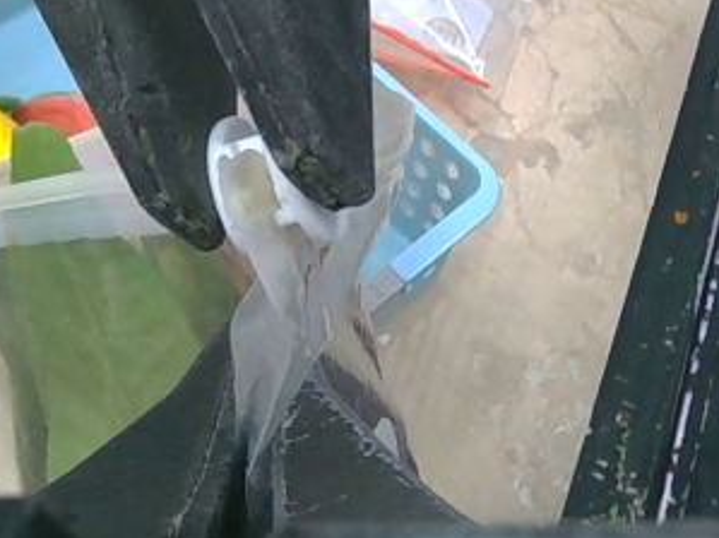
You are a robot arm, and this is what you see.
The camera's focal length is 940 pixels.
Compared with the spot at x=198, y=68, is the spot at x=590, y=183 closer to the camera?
No.
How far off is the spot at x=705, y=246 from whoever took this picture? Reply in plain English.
About 18.8 inches from the camera.
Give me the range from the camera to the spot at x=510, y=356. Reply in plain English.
Its depth is about 17.3 inches.
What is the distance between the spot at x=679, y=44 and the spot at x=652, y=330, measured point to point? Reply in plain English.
My estimate is 7.5 inches.
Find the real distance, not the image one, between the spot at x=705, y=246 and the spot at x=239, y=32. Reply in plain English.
I'd say 17.2 inches.
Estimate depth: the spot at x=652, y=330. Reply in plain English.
The spot at x=652, y=330 sits about 17.8 inches away.
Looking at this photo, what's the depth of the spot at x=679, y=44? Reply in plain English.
Roughly 21.4 inches from the viewpoint.
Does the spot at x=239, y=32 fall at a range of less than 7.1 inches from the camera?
Yes.
